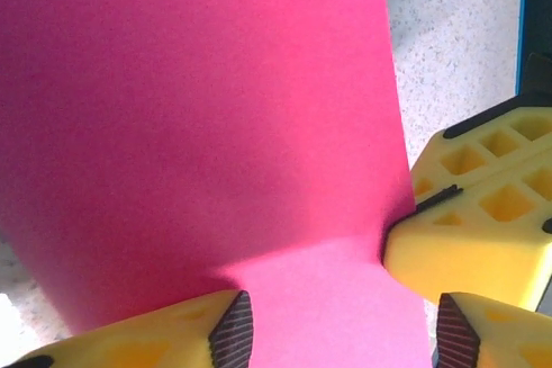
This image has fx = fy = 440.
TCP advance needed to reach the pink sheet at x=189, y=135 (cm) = 0.9
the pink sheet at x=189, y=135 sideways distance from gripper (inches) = 1.2 left
